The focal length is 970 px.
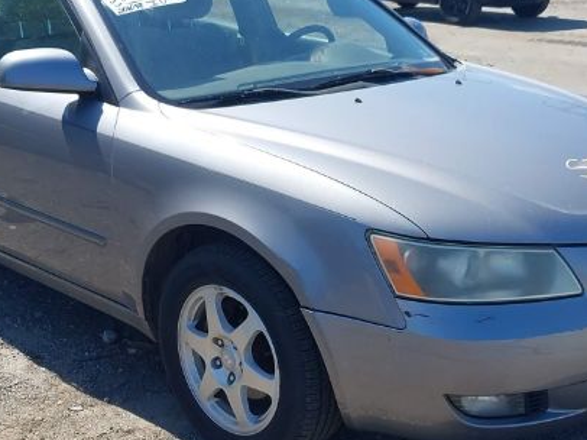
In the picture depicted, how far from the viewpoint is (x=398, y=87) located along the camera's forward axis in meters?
3.80

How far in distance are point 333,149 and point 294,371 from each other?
702 mm

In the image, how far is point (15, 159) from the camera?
12.9ft

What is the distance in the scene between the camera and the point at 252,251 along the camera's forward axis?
3.08 m

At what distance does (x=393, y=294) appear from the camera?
9.04 feet

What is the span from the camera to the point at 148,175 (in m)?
3.35

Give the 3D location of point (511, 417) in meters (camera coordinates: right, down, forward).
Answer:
(0.65, 0.58, 2.84)

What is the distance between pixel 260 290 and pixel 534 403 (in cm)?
89

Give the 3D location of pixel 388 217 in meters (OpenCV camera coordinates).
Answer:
(0.27, -0.01, 2.79)

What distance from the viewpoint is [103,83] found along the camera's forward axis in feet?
11.8

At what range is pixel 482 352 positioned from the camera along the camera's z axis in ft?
8.89

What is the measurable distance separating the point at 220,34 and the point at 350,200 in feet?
4.42

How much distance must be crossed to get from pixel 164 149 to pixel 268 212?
21.0 inches

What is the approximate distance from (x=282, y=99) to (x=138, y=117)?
1.72 feet

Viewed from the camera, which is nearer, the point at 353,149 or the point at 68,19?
the point at 353,149

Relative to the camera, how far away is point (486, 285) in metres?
2.76

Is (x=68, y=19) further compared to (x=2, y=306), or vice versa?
(x=2, y=306)

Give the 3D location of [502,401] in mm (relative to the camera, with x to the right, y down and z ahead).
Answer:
(617, 535, 2833)

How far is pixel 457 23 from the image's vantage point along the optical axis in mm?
16692

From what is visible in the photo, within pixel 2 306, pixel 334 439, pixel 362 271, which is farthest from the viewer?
pixel 2 306

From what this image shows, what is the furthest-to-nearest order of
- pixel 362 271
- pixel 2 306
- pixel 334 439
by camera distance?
pixel 2 306 → pixel 334 439 → pixel 362 271

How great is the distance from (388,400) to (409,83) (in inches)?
59.5

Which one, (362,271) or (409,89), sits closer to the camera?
(362,271)
